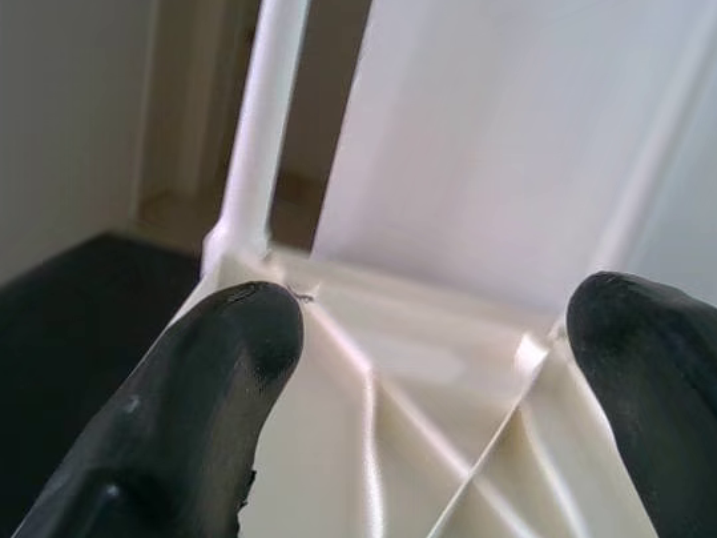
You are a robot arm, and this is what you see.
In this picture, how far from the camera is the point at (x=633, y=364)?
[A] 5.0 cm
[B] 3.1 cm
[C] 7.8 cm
C
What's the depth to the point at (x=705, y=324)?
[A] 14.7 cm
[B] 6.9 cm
B
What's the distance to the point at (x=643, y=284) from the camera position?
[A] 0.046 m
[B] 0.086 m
B
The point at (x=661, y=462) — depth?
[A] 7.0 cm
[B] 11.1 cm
A
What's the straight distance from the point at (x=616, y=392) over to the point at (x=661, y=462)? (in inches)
0.6 in.
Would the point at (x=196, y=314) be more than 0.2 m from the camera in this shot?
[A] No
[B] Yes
A
